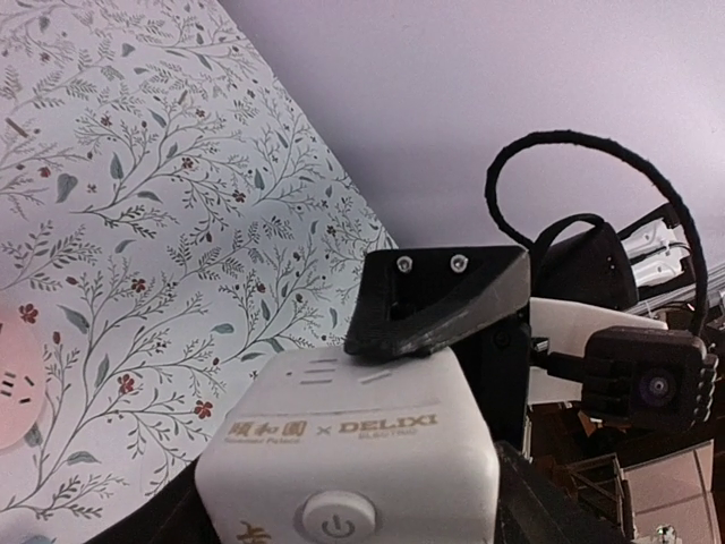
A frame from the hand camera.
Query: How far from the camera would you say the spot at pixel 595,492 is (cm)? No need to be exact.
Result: Approximately 231 cm.
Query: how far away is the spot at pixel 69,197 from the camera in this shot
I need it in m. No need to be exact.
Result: Approximately 0.27 m.
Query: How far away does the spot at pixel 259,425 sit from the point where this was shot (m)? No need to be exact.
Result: Approximately 0.07 m.
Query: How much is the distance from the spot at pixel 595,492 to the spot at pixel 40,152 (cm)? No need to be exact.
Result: Approximately 353 cm.
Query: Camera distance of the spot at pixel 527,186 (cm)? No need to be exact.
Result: Approximately 66 cm.
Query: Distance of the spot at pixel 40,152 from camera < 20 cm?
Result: Nope.
